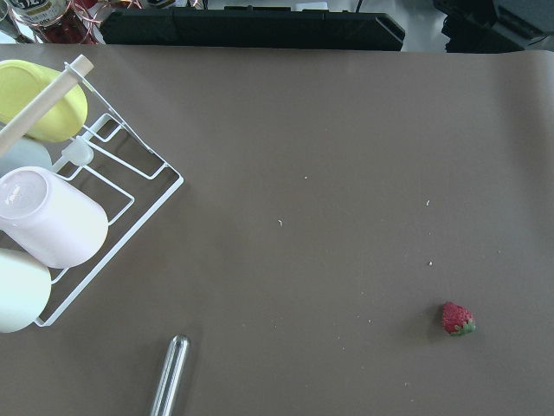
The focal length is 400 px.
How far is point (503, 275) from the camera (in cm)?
45.7
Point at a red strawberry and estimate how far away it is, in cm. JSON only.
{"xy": [459, 321], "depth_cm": 41.9}
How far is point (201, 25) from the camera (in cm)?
50.1
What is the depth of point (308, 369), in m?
0.44
